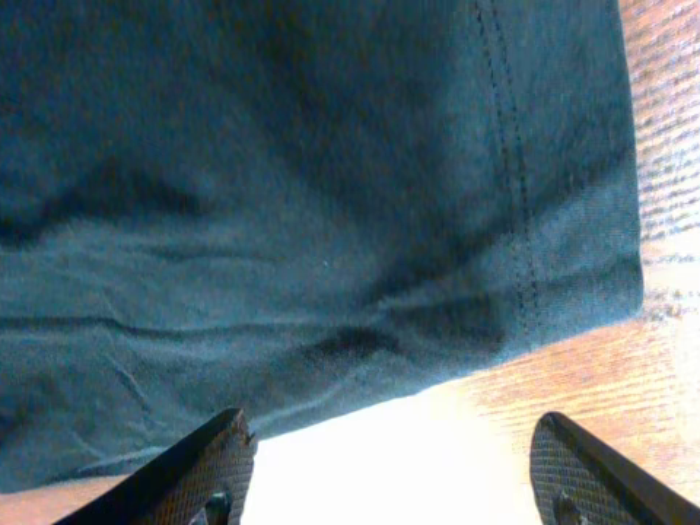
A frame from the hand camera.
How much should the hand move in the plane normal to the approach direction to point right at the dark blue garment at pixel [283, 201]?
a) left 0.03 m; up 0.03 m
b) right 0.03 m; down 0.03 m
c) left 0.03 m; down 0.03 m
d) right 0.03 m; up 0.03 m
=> a
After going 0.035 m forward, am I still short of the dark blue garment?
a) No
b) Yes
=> b
